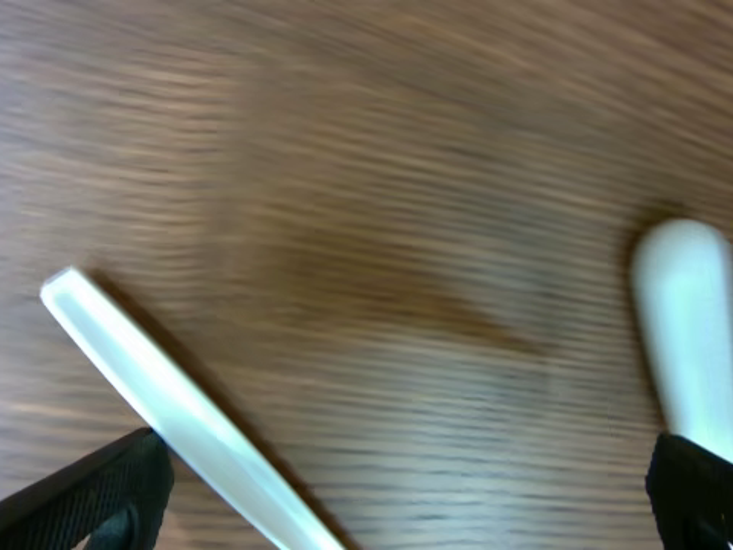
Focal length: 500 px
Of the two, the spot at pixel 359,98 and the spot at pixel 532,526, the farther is the spot at pixel 532,526.
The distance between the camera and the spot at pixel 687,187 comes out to 10.8 cm.
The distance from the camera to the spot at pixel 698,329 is 10.7 cm.
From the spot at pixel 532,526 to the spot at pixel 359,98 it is 10.9 cm.
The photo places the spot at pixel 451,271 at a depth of 10.3 cm.
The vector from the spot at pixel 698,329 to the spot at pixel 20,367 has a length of 13.9 cm.
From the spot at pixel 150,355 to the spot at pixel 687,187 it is 12.0 cm.
